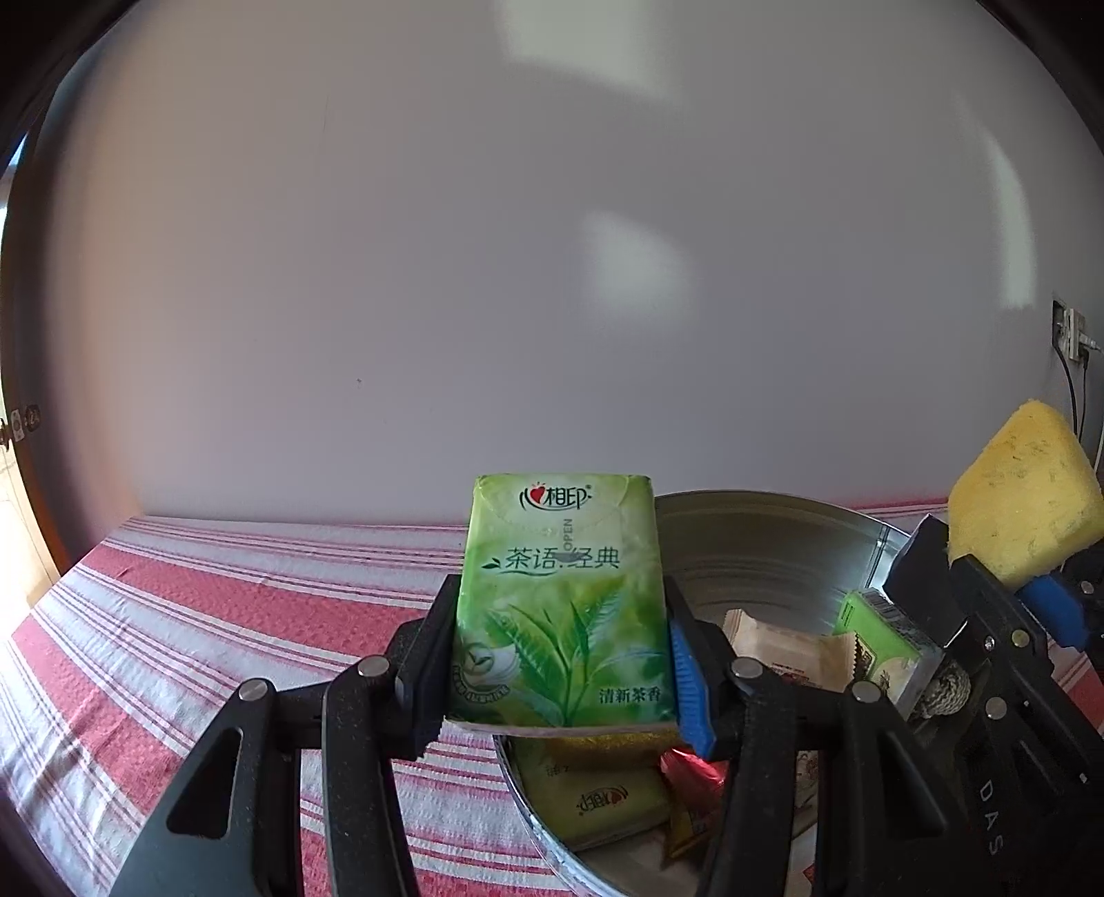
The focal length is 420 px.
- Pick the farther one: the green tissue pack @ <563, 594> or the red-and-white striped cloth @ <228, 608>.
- The red-and-white striped cloth.
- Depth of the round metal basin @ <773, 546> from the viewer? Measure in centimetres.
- Roughly 25.6 cm.
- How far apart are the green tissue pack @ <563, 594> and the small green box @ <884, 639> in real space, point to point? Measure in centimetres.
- Roughly 16.5 cm.
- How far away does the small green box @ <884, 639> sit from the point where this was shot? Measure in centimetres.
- Roughly 14.0 cm.
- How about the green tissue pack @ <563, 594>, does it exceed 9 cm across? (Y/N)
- N.
